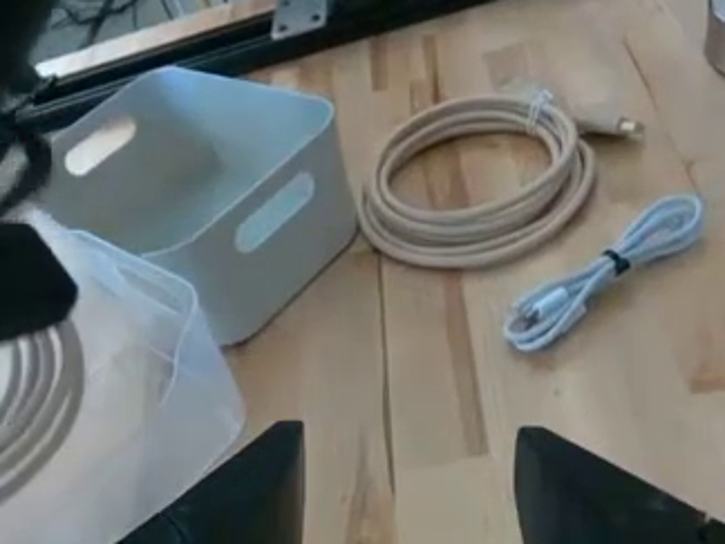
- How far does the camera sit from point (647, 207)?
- Approx. 39.8 centimeters.
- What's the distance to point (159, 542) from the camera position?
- Approx. 6.7 centimeters.
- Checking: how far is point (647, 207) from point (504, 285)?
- Approx. 9.1 centimeters.
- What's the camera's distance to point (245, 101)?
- Approx. 47.6 centimeters.
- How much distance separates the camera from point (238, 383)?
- Approx. 38.4 centimeters.
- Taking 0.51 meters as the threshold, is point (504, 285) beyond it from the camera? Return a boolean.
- False
